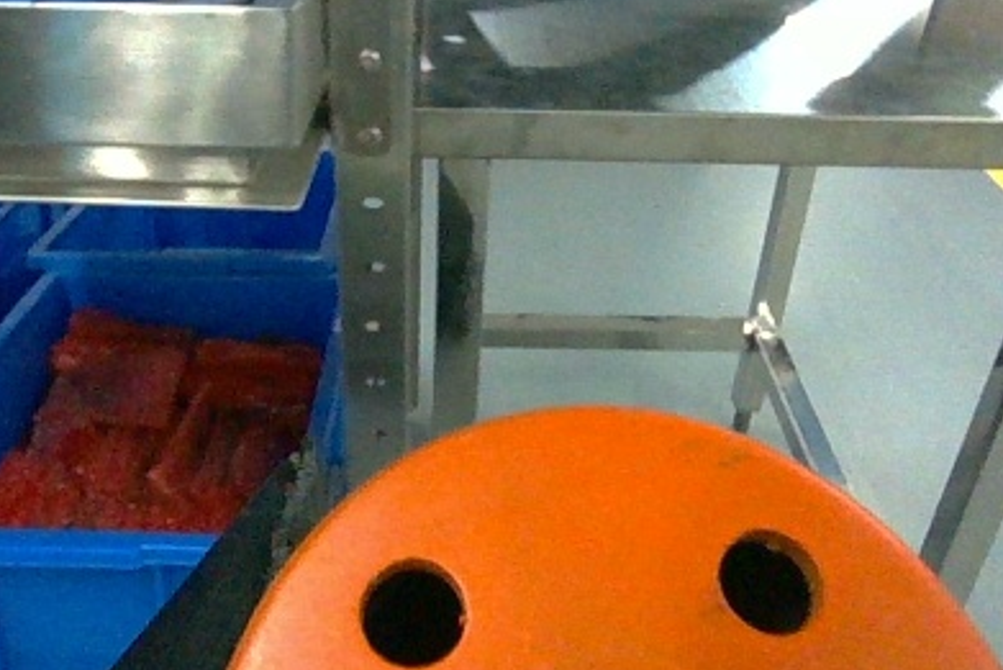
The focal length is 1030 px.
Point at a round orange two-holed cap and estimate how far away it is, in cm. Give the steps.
Pixel: (591, 627)
Edge pixels: (250, 627), (973, 627)
Size in pixels = 973 - 250 = 723 px
Actual size: about 5.0 cm
Depth = focal length * actual size / size in pixels = 1030 * 5.0 / 723 = 7.1 cm
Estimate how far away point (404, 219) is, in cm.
68.2
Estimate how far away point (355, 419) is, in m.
0.774
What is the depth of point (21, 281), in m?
1.393
